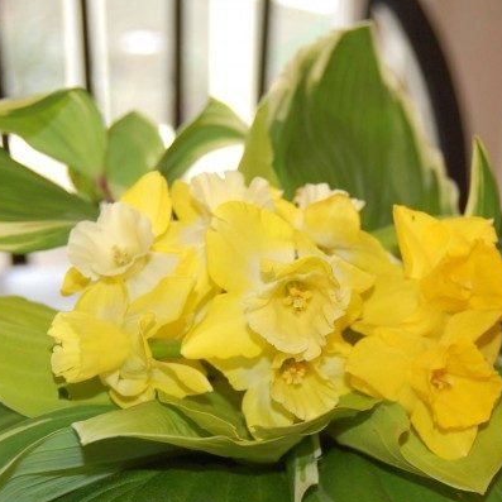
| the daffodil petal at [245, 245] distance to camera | 0.656 meters |
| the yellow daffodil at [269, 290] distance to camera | 0.643 meters |
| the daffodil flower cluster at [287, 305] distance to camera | 0.647 meters |
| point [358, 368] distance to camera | 0.661 meters |
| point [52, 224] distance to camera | 0.759 meters |
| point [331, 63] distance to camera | 0.823 meters |
